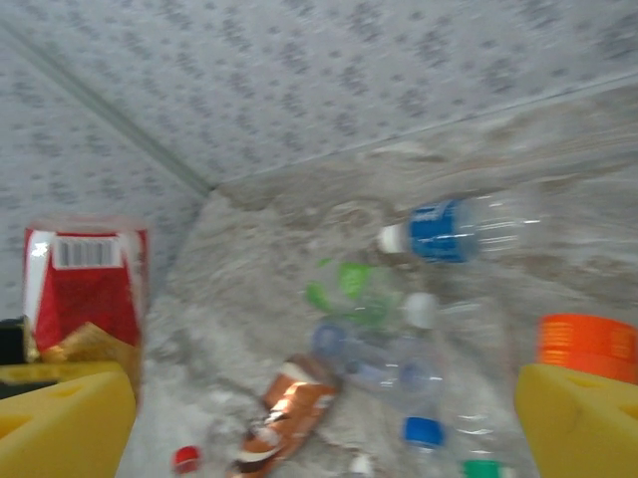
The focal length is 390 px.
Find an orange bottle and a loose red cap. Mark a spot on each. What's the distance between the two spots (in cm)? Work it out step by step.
Orange bottle: at (588, 347), depth ≈ 24.2 cm
Loose red cap: at (185, 458), depth ≈ 42.2 cm
Difference across the image ≈ 36.0 cm
Depth difference = 42.2 − 24.2 = 18.0 cm
Distance = √(difference across the image² + depth difference²) = √(36.0² + 18.0²) = 40.2 cm
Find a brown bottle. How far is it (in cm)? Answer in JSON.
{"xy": [289, 408], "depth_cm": 36.0}
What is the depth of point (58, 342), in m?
0.224
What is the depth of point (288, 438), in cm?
36.4
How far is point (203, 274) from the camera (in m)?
0.690
